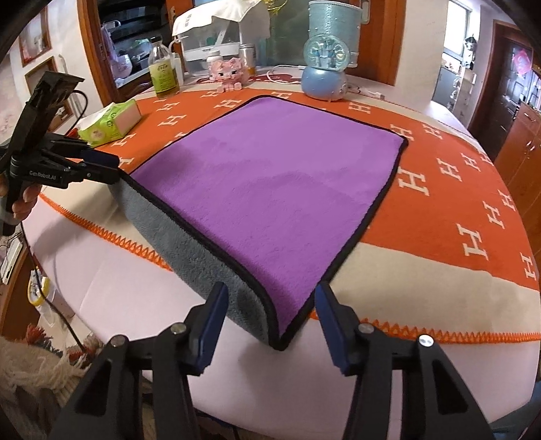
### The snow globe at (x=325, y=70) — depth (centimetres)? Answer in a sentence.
The estimated depth of the snow globe at (x=325, y=70) from the camera is 34.2 centimetres.

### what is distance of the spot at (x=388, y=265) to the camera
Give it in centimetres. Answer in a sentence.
The spot at (x=388, y=265) sits 16.4 centimetres from the camera.

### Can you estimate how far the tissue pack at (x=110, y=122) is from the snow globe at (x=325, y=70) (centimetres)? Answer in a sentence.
Going straight from the snow globe at (x=325, y=70) to the tissue pack at (x=110, y=122) covers 44.5 centimetres.

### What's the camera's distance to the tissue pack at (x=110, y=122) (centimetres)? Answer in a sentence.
From where the picture was taken, the tissue pack at (x=110, y=122) is about 31.0 centimetres away.

